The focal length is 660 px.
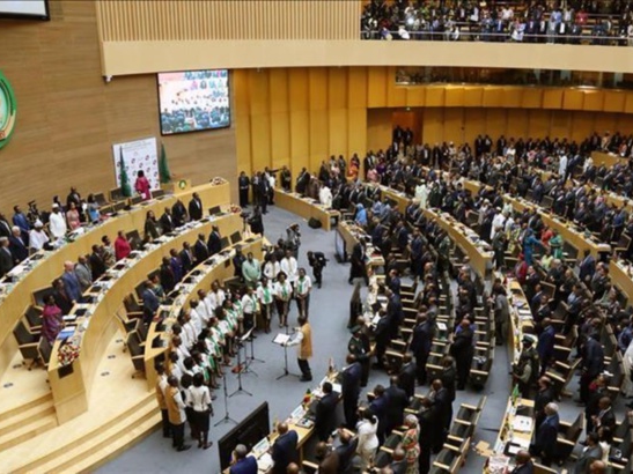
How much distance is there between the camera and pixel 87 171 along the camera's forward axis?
17.7 meters

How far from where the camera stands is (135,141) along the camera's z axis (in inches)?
758

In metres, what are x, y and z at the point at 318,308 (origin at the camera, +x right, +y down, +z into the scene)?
(0.05, 1.62, 15.06)

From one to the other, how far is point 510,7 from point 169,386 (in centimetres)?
2401

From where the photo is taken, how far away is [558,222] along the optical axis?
1816cm

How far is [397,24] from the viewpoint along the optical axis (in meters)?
25.4

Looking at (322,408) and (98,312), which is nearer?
(322,408)

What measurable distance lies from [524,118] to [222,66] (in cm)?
1670

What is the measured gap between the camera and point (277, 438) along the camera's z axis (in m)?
8.40

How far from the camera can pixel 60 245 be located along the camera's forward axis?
45.7ft

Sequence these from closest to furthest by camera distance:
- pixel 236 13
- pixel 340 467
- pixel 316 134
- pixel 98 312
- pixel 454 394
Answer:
pixel 340 467 < pixel 454 394 < pixel 98 312 < pixel 236 13 < pixel 316 134

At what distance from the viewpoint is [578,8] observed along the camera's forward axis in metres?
25.8

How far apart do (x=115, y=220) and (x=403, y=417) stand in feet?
31.1

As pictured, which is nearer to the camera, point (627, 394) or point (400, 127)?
point (627, 394)

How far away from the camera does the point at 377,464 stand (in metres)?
8.64

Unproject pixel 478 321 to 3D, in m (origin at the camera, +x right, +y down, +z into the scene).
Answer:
(3.23, 1.70, 13.20)

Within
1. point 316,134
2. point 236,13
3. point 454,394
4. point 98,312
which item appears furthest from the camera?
point 316,134

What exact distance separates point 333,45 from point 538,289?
13.3 m

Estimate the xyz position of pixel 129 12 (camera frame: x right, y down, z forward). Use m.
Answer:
(-5.16, -6.19, 18.20)

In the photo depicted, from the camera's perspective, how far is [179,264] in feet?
47.6

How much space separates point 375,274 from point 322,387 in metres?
5.78

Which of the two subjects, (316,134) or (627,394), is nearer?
(627,394)

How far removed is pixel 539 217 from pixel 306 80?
12740mm
